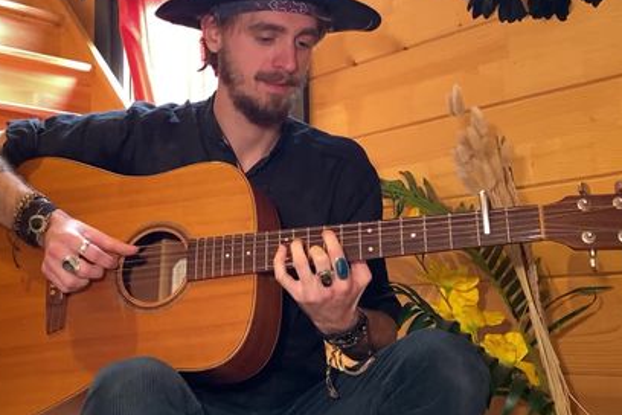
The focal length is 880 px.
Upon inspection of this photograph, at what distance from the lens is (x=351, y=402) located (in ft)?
4.17

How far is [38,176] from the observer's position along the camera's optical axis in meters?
1.58

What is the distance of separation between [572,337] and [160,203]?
2.73ft

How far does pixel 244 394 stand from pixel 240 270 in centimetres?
24

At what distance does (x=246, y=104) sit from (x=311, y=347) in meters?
0.45

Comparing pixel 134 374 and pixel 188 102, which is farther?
pixel 188 102

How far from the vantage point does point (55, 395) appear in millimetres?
1352

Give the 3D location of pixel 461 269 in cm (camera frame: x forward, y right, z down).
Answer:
(176, 30, 12)

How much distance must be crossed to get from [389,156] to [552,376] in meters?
0.74

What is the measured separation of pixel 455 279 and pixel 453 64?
556mm

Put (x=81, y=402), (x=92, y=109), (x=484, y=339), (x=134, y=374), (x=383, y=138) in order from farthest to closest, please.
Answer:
(x=92, y=109) > (x=383, y=138) > (x=484, y=339) > (x=81, y=402) > (x=134, y=374)

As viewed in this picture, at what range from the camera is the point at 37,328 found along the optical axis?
1.42 m

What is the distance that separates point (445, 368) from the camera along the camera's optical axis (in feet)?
3.75

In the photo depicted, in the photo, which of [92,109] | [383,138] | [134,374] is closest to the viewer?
[134,374]

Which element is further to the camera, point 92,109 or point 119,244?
point 92,109

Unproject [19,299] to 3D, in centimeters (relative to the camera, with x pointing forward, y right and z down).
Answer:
(147, -49, 16)

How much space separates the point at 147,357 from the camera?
45.7 inches

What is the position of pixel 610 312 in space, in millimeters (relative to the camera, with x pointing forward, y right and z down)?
(1653, 551, 192)

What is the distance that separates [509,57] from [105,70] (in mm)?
1540

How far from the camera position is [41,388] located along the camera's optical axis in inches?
54.0

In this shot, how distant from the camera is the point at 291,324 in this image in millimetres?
1471

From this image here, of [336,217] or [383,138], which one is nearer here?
[336,217]

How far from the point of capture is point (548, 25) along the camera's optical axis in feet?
5.86
